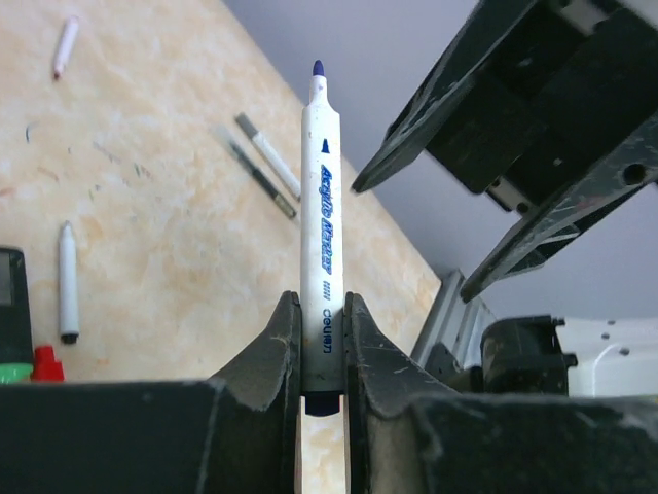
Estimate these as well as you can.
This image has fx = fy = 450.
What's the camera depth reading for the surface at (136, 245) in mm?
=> 329
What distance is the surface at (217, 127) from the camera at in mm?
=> 482
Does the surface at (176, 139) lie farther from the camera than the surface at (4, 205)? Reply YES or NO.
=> YES
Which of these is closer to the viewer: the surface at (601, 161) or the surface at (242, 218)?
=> surface at (601, 161)
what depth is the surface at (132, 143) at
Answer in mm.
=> 379
